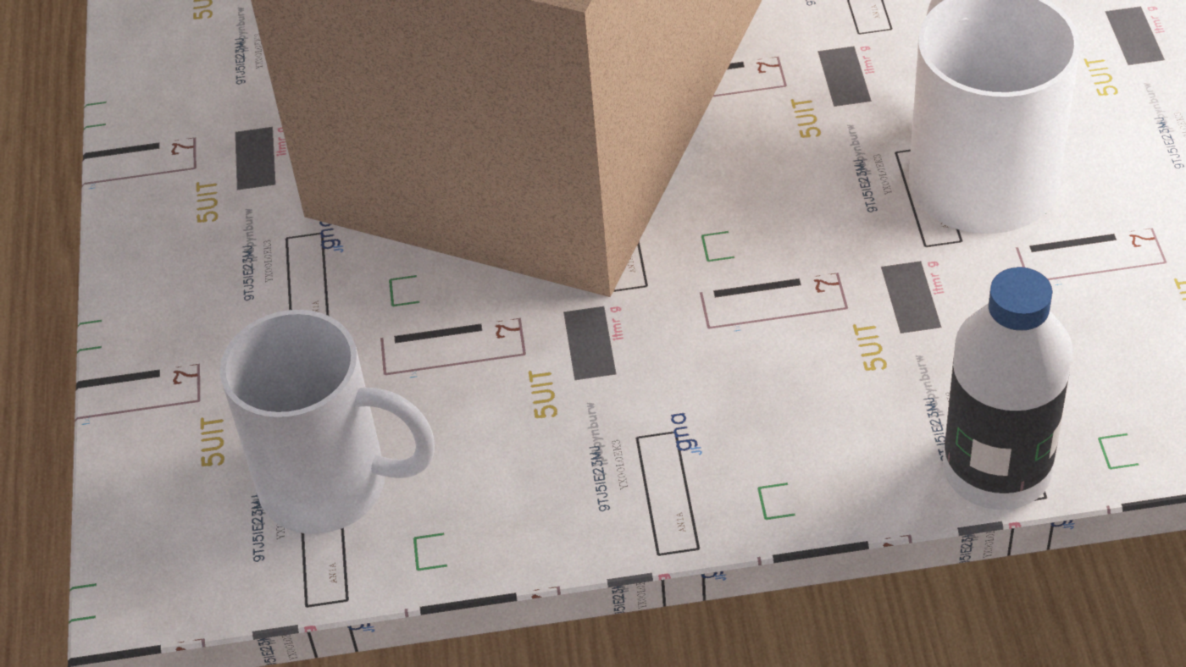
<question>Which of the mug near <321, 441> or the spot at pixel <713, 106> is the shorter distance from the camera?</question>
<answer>mug near <321, 441></answer>
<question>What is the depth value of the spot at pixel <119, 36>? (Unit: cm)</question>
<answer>141.9</answer>
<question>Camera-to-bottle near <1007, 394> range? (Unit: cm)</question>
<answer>106.0</answer>
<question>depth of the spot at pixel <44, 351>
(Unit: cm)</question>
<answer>243.2</answer>
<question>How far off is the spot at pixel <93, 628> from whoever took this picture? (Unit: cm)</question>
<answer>112.4</answer>
